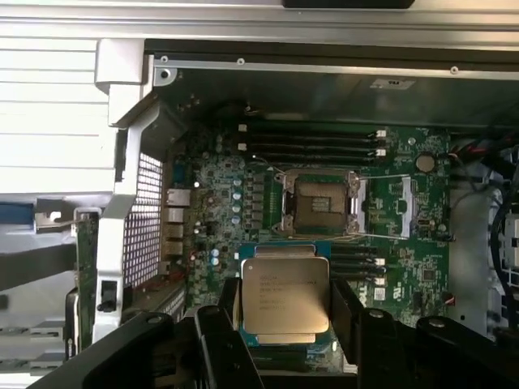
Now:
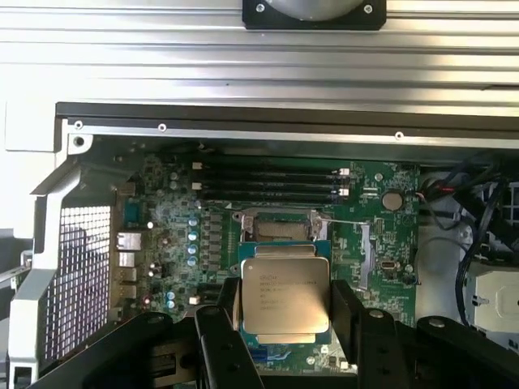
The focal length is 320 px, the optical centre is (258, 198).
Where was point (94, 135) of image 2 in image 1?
[178, 69]
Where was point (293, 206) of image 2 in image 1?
[332, 168]
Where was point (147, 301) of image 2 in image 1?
[192, 257]
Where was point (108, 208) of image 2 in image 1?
[161, 164]
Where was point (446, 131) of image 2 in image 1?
[497, 66]
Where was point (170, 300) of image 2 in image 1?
[215, 257]
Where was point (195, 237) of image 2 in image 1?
[239, 196]
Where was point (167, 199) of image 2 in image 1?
[211, 162]
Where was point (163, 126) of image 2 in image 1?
[241, 60]
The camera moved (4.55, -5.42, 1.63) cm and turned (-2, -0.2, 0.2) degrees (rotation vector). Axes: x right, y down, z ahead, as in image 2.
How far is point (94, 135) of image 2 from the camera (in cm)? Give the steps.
Match in image 1: (178, 69)
Lens distortion: small
With the camera's turn undone = (178, 69) rotated by (2, 0.2, -0.2) degrees = (178, 56)
Disparity in x = 178 - 94 = 84 px
Pixels from centre = 178 - 258 = -80 px
Depth = (focal length * move right - pixels from centre * move ahead) / disparity = (320 * 4.55 - (-80) * 1.63) / 84 = (1456 - (-130.4)) / 84 = 1586.4 / 84 = 18.9 cm
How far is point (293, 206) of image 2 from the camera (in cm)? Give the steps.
Match in image 1: (332, 168)
Lens distortion: small
With the camera's turn undone = (332, 168) rotated by (2, 0.2, -0.2) degrees = (333, 156)
Disparity in y = 156 - 206 = -50 px
Pixels from centre = 156 - 198 = -42 px
Depth = (focal length * move down - pixels from centre * move ahead) / disparity = (320 * (-5.42) - (-42) * 1.63) / (-50) = (-1734.4 - (-68.46)) / (-50) = -1665.94 / (-50) = 33.3 cm
